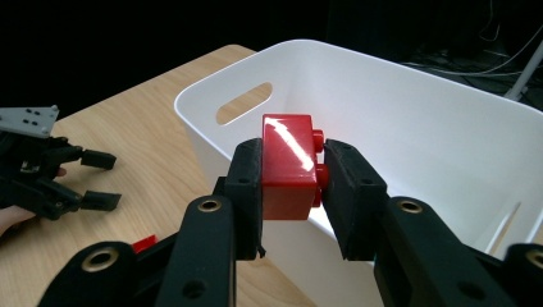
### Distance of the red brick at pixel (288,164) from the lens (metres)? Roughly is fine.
I'd say 0.10 metres.

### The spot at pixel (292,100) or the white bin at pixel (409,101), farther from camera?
It's the spot at pixel (292,100).

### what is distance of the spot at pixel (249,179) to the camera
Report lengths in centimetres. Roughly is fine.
The depth is 8 centimetres.

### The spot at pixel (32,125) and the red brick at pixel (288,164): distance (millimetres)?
approx 305 millimetres

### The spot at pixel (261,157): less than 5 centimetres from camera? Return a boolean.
False

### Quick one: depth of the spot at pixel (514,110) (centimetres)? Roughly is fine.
Roughly 21 centimetres.

